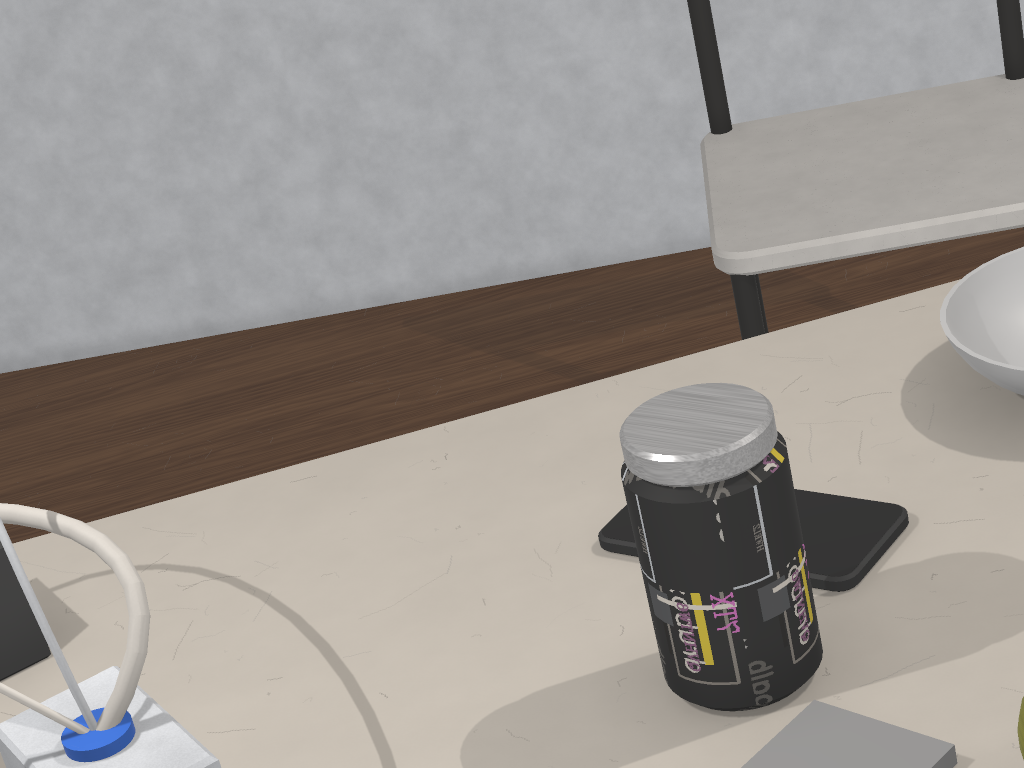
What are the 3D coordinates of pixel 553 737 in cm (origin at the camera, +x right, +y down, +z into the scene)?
(1.8, 15.4, 99.4)

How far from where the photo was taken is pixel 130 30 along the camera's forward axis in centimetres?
363.0

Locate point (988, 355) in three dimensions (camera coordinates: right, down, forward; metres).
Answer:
(0.249, -0.015, 1.190)

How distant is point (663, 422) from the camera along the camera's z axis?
954 mm

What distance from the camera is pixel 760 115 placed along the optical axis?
365.9 cm

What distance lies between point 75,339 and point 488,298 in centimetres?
71.8

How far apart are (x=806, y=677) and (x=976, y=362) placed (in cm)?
23.4

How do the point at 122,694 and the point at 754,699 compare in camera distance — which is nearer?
the point at 122,694

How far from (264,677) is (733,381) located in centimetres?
32.6

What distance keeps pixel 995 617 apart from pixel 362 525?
1.154 ft

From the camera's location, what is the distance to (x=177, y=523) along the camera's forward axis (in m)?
1.244

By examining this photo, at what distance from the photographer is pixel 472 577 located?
3.701 feet

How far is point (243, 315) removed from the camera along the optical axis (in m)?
3.853

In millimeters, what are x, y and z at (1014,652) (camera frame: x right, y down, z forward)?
(216, 115, 979)

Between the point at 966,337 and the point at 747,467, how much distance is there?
0.994 feet

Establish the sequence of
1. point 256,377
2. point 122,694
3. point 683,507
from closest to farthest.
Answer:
point 122,694
point 683,507
point 256,377

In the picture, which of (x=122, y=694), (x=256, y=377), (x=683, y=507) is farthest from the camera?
(x=256, y=377)

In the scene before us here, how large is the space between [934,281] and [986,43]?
0.410 m

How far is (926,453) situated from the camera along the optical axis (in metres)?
1.143

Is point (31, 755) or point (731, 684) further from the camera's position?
point (731, 684)

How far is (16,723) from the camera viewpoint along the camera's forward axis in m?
0.841

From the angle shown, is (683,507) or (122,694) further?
(683,507)

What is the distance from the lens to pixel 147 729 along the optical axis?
819 millimetres
